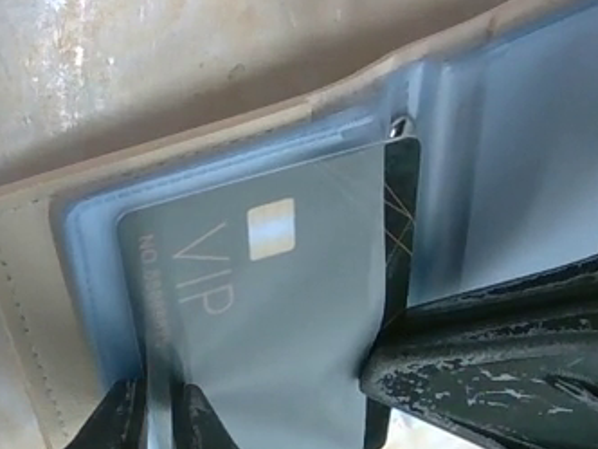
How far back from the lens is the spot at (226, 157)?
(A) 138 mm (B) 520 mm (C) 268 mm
A

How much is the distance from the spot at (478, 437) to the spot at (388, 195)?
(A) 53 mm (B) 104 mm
A

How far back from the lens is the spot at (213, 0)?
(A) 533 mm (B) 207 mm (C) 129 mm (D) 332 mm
C

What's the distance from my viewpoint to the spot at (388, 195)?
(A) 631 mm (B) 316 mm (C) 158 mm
C

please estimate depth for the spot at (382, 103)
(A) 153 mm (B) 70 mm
A

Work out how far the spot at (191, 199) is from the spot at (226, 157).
10 mm

